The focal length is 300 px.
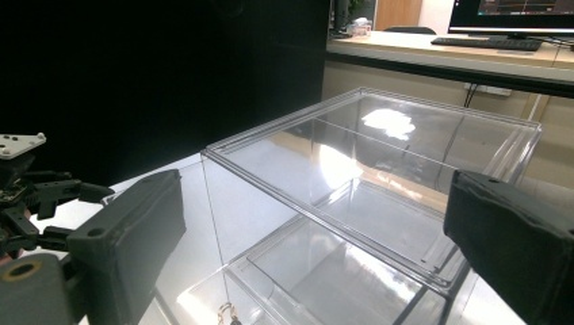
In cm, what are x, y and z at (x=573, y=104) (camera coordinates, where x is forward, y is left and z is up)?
(113.1, -110.7, 22.1)

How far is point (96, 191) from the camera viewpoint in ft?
1.241

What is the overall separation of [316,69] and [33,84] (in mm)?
1120

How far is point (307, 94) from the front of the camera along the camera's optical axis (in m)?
1.566

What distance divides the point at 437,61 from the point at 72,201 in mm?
1286

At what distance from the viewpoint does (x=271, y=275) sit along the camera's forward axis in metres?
0.240

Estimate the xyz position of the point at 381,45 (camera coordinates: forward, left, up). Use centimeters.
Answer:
(151.7, -48.9, 60.5)

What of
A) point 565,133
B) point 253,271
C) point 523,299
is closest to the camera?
point 523,299

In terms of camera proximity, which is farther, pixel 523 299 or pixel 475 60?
pixel 475 60

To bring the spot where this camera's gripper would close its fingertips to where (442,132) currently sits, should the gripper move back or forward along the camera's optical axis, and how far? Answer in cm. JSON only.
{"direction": "forward", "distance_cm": 12.3}

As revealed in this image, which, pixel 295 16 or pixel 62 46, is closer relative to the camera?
pixel 62 46

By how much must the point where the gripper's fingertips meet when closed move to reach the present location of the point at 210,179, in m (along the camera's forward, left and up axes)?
(0.083, 0.059, -0.005)

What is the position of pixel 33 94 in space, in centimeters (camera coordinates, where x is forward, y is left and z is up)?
(86.8, 75.3, 20.2)

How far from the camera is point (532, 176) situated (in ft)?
4.247

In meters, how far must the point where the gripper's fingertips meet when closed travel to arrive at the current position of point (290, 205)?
0.030

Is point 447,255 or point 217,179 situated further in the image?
point 217,179

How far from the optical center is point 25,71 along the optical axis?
2.757ft

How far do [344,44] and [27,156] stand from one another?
1605 millimetres

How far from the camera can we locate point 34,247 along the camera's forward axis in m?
0.282

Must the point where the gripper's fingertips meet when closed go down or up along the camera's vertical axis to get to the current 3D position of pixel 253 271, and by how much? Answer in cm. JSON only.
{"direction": "down", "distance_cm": 8.2}

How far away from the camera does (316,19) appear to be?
1381 millimetres

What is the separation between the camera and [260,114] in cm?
156.6

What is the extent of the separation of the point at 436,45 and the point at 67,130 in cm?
165.6

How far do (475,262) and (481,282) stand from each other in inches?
13.41

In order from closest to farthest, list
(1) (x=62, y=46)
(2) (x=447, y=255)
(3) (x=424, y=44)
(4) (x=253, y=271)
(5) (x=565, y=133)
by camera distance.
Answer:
(2) (x=447, y=255)
(4) (x=253, y=271)
(1) (x=62, y=46)
(5) (x=565, y=133)
(3) (x=424, y=44)

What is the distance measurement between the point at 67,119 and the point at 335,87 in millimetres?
1358

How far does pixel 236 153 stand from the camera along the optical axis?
0.191 metres
